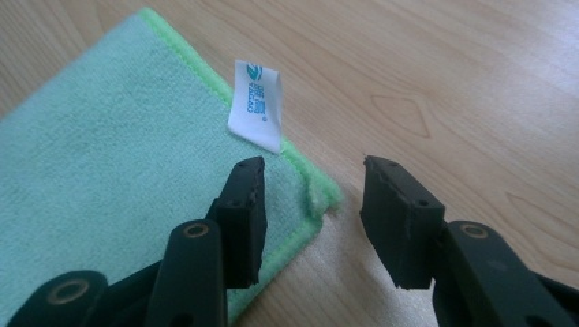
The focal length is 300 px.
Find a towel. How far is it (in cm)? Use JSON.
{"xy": [122, 151], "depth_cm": 11.2}
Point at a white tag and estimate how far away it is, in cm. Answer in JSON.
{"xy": [254, 123], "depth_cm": 11.6}
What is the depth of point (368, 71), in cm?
14.4
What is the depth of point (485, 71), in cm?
14.4
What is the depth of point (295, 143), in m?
0.13
